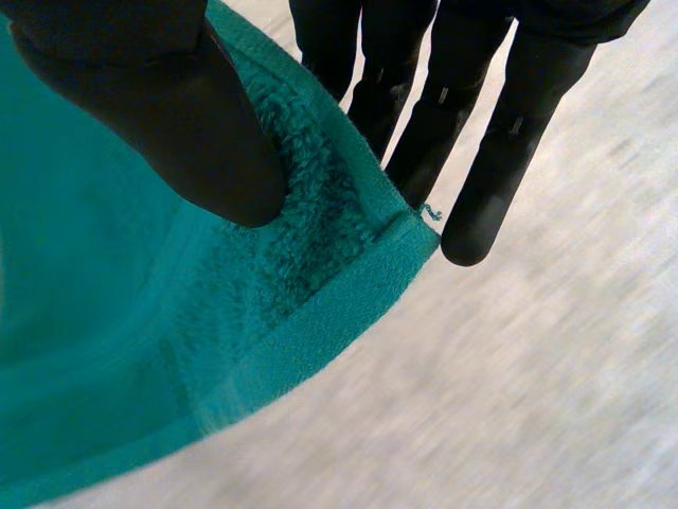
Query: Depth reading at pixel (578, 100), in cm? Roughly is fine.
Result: approx. 51 centimeters
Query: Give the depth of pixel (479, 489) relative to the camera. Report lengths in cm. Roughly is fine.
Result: approx. 49 centimeters
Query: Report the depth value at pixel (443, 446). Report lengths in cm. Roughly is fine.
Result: approx. 49 centimeters
